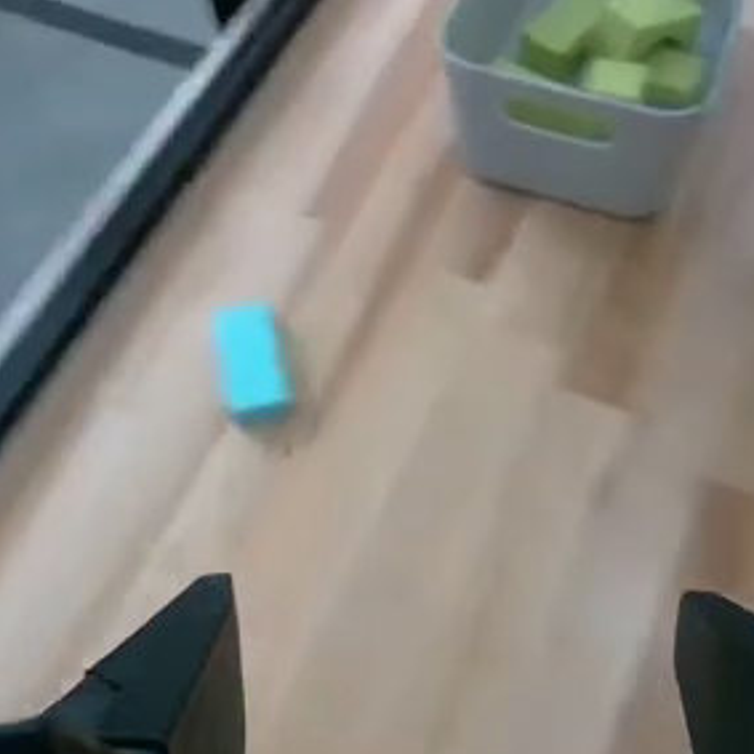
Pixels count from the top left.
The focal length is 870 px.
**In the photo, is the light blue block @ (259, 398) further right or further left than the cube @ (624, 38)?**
left

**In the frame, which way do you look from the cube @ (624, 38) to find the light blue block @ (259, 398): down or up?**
down

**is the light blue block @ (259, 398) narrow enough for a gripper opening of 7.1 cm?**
yes

